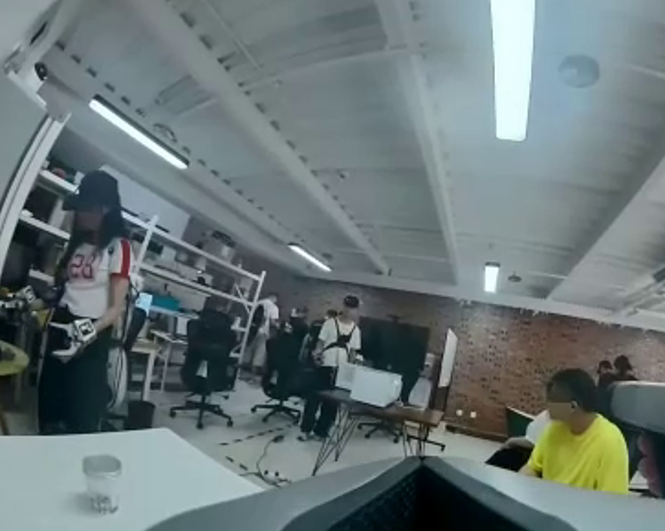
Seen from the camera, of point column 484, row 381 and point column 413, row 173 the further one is point column 484, row 381.
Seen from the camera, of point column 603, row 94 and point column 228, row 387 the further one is point column 228, row 387.
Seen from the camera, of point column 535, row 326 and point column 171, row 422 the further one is point column 535, row 326.
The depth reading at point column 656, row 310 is 2.58 meters.
